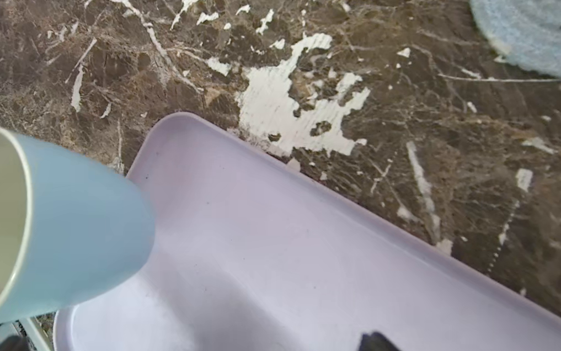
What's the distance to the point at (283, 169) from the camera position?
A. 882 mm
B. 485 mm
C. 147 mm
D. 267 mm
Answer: D
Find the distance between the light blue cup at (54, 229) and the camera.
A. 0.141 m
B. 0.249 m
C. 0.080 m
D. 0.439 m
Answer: A
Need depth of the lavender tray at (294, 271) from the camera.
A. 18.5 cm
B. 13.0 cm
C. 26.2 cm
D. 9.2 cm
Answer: C
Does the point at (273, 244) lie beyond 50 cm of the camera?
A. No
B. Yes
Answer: A
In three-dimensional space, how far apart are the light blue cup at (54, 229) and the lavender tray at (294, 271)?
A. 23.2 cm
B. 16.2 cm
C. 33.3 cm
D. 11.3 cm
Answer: B
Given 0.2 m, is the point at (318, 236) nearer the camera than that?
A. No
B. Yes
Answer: A
